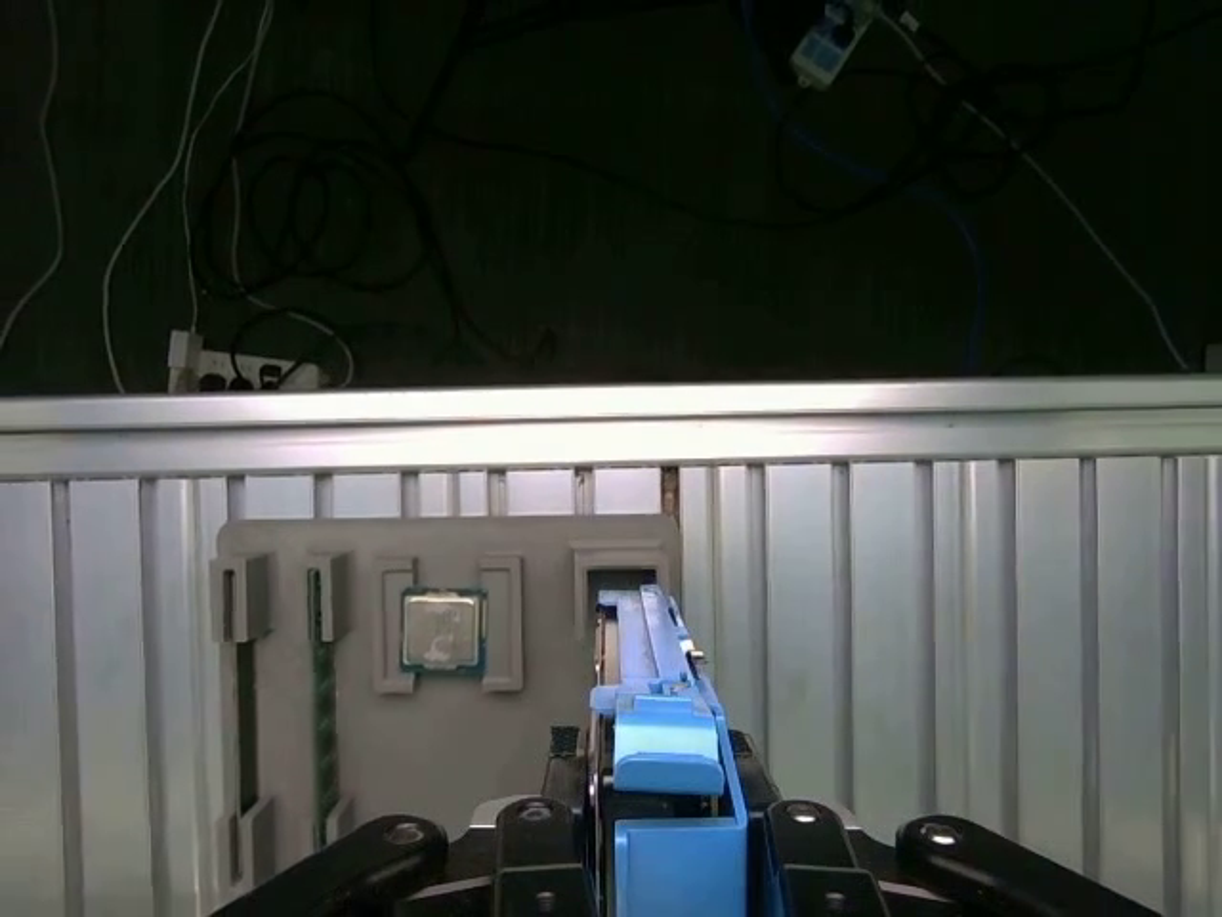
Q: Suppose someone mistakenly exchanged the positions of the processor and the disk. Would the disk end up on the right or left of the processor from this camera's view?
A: left
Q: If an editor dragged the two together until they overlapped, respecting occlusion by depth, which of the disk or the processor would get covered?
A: the processor
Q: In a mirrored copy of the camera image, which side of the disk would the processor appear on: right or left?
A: right
